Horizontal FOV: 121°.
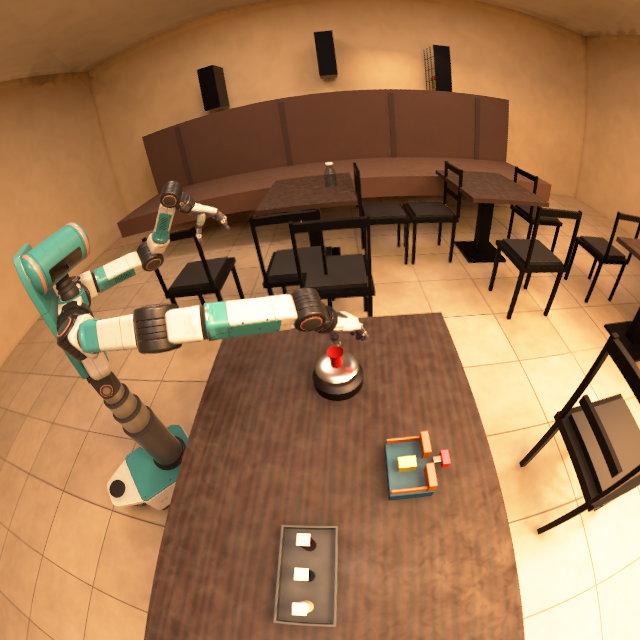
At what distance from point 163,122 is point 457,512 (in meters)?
6.123

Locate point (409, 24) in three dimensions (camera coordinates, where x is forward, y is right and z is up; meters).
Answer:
(2.960, 1.400, 4.622)

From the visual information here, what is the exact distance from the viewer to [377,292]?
246.6 centimetres

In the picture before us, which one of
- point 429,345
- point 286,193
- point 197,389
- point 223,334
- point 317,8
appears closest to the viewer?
point 223,334

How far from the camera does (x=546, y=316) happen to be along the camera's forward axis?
1.979 m

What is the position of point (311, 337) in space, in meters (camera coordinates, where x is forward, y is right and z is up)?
(1.016, -0.029, -0.059)

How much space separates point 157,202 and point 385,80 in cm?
395.7

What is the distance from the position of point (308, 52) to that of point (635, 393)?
5359 mm

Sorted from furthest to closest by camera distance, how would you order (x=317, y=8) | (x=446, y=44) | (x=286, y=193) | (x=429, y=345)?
(x=446, y=44)
(x=317, y=8)
(x=286, y=193)
(x=429, y=345)

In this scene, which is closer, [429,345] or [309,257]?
[429,345]

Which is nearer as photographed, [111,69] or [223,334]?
[223,334]

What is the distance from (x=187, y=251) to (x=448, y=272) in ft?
10.453

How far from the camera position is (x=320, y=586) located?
434mm

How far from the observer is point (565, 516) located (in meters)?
0.741

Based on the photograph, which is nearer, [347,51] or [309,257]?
[309,257]

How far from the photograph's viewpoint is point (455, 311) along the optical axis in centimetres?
216.8

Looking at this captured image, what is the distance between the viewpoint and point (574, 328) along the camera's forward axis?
182.5 cm

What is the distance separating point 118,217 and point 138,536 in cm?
586.0

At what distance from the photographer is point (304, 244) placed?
131.30 inches

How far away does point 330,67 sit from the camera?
3.249 m

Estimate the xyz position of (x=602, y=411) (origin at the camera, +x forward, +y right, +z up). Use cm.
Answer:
(82.2, 117.1, -37.9)

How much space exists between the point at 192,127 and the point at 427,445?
4758 mm

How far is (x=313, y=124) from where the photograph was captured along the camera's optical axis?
3.567 meters
